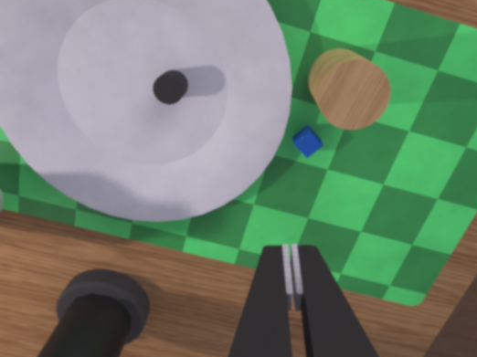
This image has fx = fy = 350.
[request] sideways move needed to align with the cube located at (307,141)?
1: right: 3.2 cm
2: left: 3.2 cm
[reply] 1: right: 3.2 cm
[request] How far do the arm's fingertips sit from the cap located at (170,87)?
1: 18.6 cm
2: 31.4 cm
[reply] 1: 18.6 cm
[request] Measured only along the gripper's pointing direction, how far away from the fingertips is the cylinder located at (348,89)?
1: 22.4 cm
2: 13.6 cm
3: 36.9 cm
4: 8.3 cm
[reply] 2: 13.6 cm
